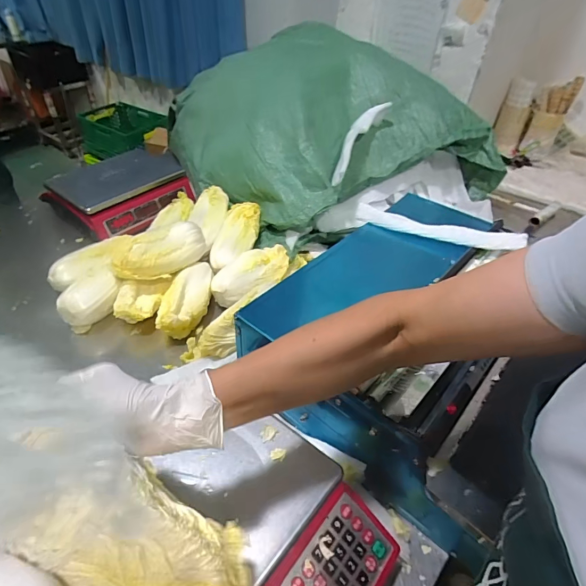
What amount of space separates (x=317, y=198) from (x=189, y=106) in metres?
0.52

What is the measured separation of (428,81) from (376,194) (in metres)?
0.28

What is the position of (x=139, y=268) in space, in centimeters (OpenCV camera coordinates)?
(-28.8, -4.5, 68.8)

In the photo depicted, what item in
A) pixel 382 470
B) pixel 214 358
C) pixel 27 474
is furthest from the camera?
pixel 214 358

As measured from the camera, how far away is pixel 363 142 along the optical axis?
937mm

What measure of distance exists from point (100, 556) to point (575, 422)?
298mm

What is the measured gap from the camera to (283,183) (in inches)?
33.86

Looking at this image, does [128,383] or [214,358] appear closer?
[128,383]

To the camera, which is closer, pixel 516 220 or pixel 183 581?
pixel 183 581

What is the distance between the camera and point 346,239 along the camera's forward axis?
661 millimetres

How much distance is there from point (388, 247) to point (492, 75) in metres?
0.89

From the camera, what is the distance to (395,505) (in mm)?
490

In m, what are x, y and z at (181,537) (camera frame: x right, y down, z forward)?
(-0.075, 0.162, 0.243)

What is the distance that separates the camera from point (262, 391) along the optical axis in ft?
1.03

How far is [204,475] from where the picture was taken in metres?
0.40

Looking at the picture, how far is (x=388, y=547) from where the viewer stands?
1.388 feet

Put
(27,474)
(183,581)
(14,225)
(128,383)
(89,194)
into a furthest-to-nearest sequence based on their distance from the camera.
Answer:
(14,225) → (89,194) → (128,383) → (183,581) → (27,474)

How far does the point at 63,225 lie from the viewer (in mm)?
957

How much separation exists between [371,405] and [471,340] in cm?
16.0

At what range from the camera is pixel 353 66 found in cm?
95.6

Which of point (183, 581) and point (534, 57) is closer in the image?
point (183, 581)

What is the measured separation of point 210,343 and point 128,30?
2.19 metres

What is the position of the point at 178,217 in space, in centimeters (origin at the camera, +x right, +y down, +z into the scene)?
(-26.8, -17.3, 86.6)
